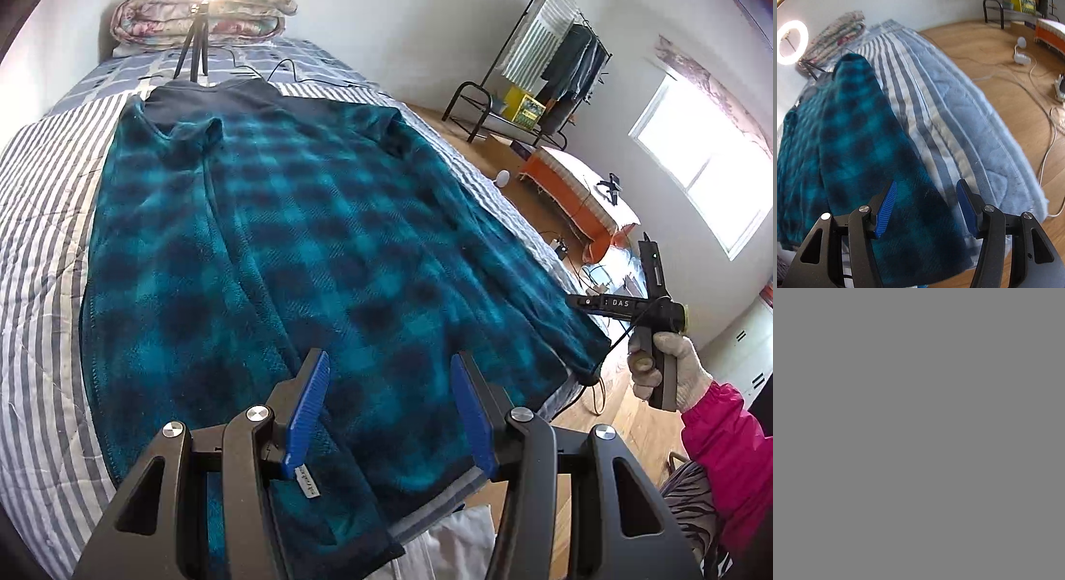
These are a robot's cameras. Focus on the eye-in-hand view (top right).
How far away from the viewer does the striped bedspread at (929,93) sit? Approx. 197 millimetres.
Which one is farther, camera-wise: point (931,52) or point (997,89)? Point (997,89).
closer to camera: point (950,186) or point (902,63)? Point (950,186).
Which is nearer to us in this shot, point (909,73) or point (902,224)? Point (902,224).
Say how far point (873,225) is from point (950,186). Approx. 89 millimetres.
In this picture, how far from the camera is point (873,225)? Approx. 63 millimetres.
